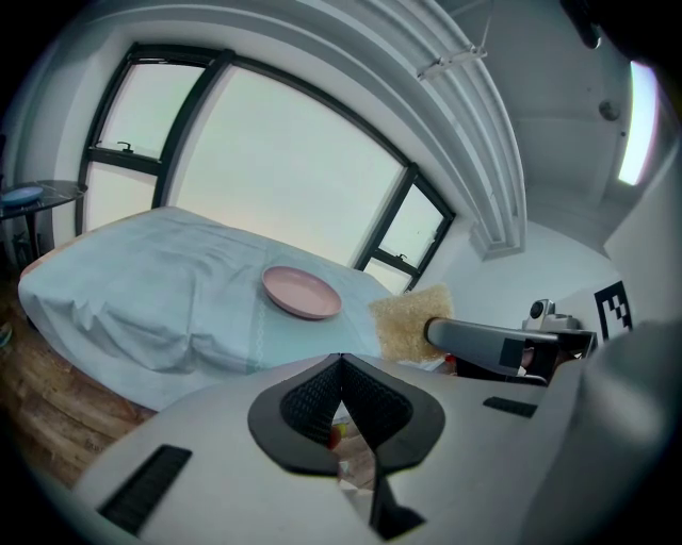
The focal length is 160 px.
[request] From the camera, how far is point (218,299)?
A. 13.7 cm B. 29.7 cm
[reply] B.
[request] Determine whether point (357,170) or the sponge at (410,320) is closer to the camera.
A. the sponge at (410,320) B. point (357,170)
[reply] A.
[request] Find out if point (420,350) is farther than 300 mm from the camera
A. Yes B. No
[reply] B.
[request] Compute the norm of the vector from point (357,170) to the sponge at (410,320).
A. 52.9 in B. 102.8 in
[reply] A.
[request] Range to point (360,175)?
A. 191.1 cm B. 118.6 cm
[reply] B.
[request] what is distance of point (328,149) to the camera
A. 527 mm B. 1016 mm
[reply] B.
